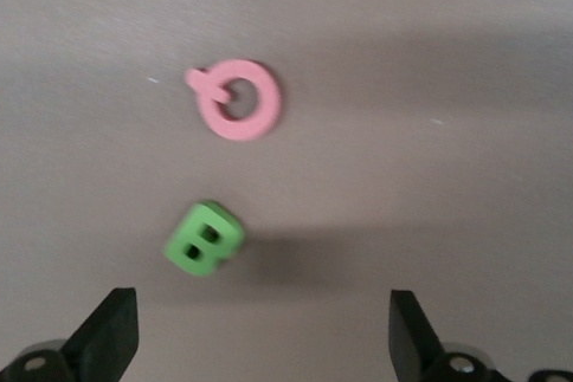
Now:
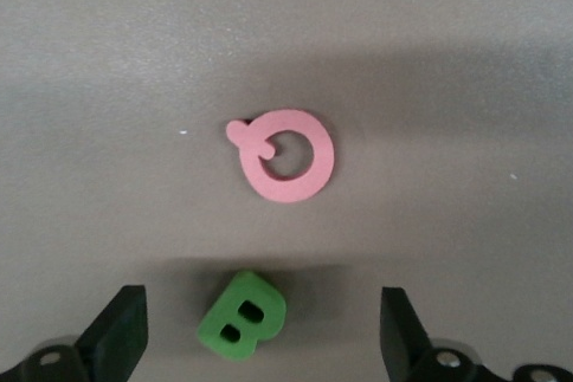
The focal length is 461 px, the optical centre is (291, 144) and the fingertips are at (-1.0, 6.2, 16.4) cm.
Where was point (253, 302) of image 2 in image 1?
[211, 225]
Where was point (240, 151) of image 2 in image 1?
[198, 96]
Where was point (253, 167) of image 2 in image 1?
[209, 109]
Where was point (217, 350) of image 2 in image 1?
[179, 264]
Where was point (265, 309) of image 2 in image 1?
[222, 232]
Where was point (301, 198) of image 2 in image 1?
[251, 137]
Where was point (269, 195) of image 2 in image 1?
[222, 133]
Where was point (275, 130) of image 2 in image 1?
[227, 77]
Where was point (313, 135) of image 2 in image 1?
[261, 83]
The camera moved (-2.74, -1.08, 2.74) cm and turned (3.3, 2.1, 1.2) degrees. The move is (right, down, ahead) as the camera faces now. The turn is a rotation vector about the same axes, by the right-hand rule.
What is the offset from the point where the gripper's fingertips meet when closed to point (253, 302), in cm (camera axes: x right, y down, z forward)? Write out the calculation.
In image 1: (211, 225)
Lens distortion: small
Corrected for the turn = (211, 225) rotated by (-3.3, -2.1, -1.2) degrees = (194, 255)
Disparity in x = 194 - 253 = -59 px
Pixels from centre = 194 - 291 = -97 px
Depth = (focal length * move right - pixels from centre * move ahead) / disparity = (461 * (-2.74) - (-97) * 2.74) / (-59) = (-1263.14 - (-265.78)) / (-59) = -997.36 / (-59) = 16.9 cm
Right of the camera = (x - centre x) * depth / focal length = (253 - 291) * 16.9 / 461 = -1.4 cm
Down from the camera = (y - centre y) * depth / focal length = (302 - 144) * 16.9 / 461 = 5.8 cm
Offset = (right, down, depth) - fingertips = (-1.4, 5.8, 16.9) - (-1.0, 6.2, 16.4) = (-0.4, -0.4, 0.5) cm
If I closed now, would that point be between the fingertips? yes
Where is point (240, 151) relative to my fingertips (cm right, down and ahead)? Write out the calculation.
In image 1: (198, 96)
Lens distortion: small
Corrected for the turn = (198, 96) rotated by (-3.3, -2.1, -1.2) degrees = (180, 125)
Disparity in x = 180 - 240 = -60 px
Pixels from centre = 180 - 291 = -111 px
Depth = (focal length * move right - pixels from centre * move ahead) / disparity = (461 * (-2.74) - (-111) * 2.74) / (-60) = (-1263.14 - (-304.14)) / (-60) = -959 / (-60) = 16.0 cm
Right of the camera = (x - centre x) * depth / focal length = (240 - 291) * 16.0 / 461 = -1.8 cm
Down from the camera = (y - centre y) * depth / focal length = (151 - 144) * 16.0 / 461 = 0.2 cm
Offset = (right, down, depth) - fingertips = (-1.8, 0.2, 16.0) - (-1.0, 6.2, 16.4) = (-0.8, -6.0, -0.4) cm
If I closed now, would that point be between the fingertips? no
